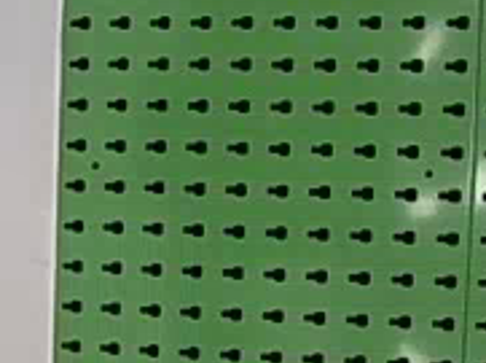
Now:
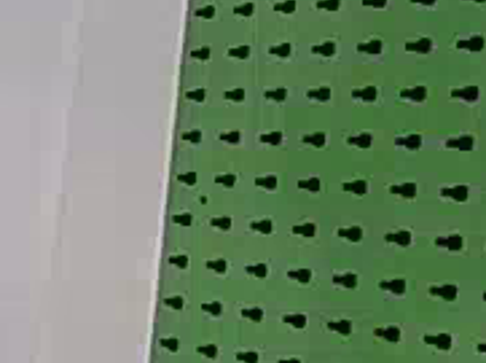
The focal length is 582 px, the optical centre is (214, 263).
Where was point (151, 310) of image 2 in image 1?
[50, 276]
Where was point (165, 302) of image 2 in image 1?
[65, 269]
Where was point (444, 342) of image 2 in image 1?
[320, 278]
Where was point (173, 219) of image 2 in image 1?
[65, 187]
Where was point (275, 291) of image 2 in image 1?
[171, 248]
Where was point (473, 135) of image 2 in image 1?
[333, 102]
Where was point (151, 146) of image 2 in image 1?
[41, 115]
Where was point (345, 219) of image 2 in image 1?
[230, 178]
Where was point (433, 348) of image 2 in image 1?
[312, 283]
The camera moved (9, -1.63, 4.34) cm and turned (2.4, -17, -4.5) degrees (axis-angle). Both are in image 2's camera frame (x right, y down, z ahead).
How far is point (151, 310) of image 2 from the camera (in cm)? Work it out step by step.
Same point in image 1: (50, 276)
Lens distortion: small
Corrected for the turn = (50, 276) rotated by (-2.4, 17, 4.5) degrees = (225, 294)
Disparity in x = 225 - 151 = 74 px
Pixels from centre = 225 - 214 = 11 px
Depth = (focal length * move right - pixels from centre * move ahead) / disparity = (582 * 9 - 11 * 4.34) / 74 = (5238 - 47.74) / 74 = 5190.26 / 74 = 70.1 cm
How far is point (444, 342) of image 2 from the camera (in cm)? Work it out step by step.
Same point in image 1: (320, 278)
Lens distortion: small
Corrected for the turn = (320, 278) rotated by (-2.4, 17, 4.5) degrees = (512, 322)
Disparity in x = 512 - 444 = 68 px
Pixels from centre = 512 - 214 = 298 px
Depth = (focal length * move right - pixels from centre * move ahead) / disparity = (582 * 9 - 298 * 4.34) / 68 = (5238 - 1293.32) / 68 = 3944.68 / 68 = 58.0 cm
